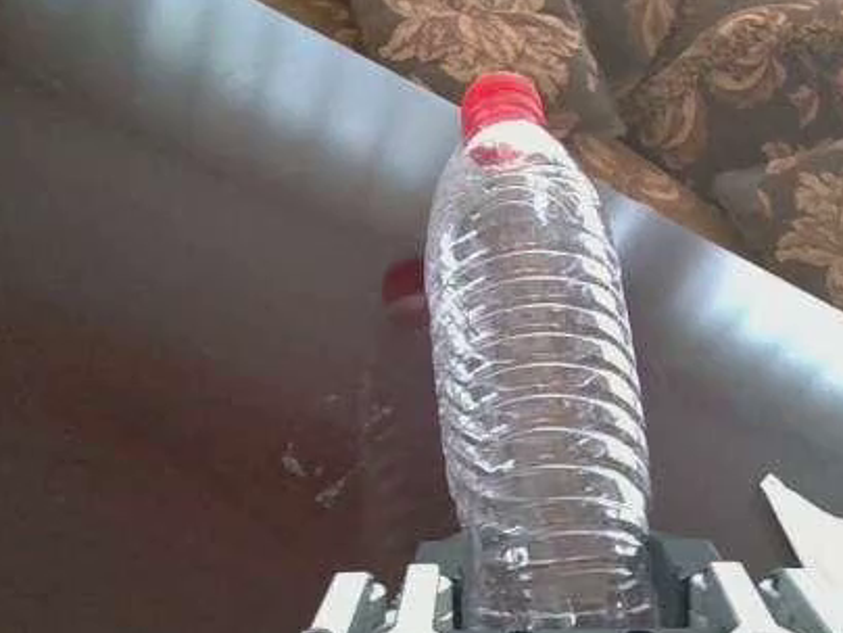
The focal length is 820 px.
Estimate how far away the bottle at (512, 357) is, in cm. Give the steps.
Real span ≈ 6.1 cm
Edge pixels: (434, 367), (632, 342)
Span in pixels = √((632 - 434)² + (367 - 342)²) = 200 px
Distance from the camera = focal length · real span / span in pixels = 820 · 6.1 / 200 = 25.0 cm
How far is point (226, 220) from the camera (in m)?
0.284
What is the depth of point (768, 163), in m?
1.285
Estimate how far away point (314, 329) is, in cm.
27.1
